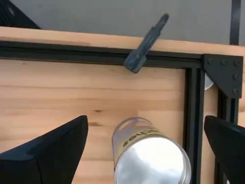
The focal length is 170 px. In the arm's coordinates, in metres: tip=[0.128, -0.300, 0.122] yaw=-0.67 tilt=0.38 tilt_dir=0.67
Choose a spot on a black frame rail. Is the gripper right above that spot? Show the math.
Black frame rail: pixel (190, 103)
Going straight down, the gripper lands at: (132, 106)
Gap right in the image ≈ 0.088 m
Gap up in the image ≈ 0.006 m
Image right, in the arm's axes = (cos(yaw), sin(yaw)) = (cos(-0.67), sin(-0.67)) = (0.784, -0.621)
Image up, in the arm's axes = (-sin(yaw), cos(yaw)) = (0.621, 0.784)
Move = gap right × image right + gap up × image up = 0.088 × (0.784, -0.621) + 0.006 × (0.621, 0.784) = (0.073, -0.050) m
Target = tip + move = (0.128, -0.300) + (0.073, -0.050) = (0.201, -0.350) m
Distance to move = √(0.073² + (-0.050)²) = 0.088 m
Lined up (within 0.02 m)? 0.088 ≥ 0.02, so no
